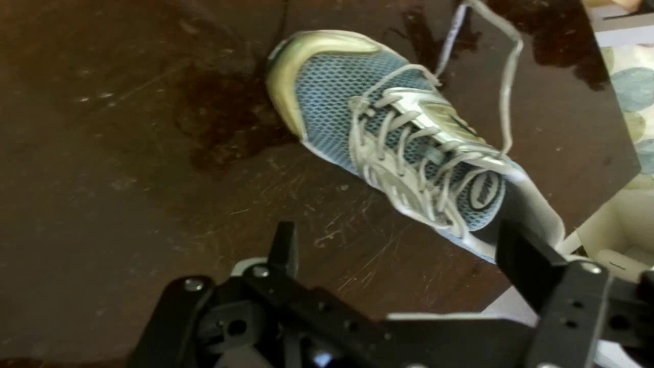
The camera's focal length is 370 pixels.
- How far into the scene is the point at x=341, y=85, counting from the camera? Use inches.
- Roughly 10.7 in from the viewpoint.
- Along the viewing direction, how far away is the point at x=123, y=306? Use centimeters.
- Depth: 32.9 cm.
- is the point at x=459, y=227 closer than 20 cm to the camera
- No.
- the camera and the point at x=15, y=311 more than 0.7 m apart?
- No.
